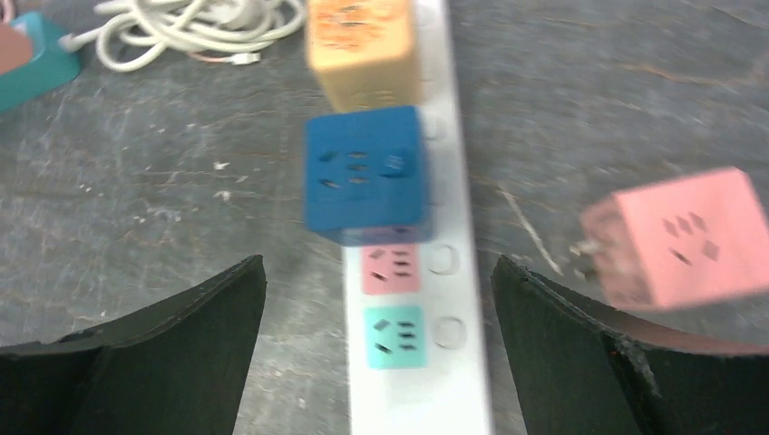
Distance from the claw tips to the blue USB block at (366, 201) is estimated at 4.3 centimetres.
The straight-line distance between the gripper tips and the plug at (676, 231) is 14.8 centimetres.
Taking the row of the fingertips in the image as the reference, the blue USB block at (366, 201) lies above it.
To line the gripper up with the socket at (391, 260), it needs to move 0.7 centimetres right.
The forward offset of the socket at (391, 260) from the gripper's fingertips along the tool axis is 4.8 centimetres.
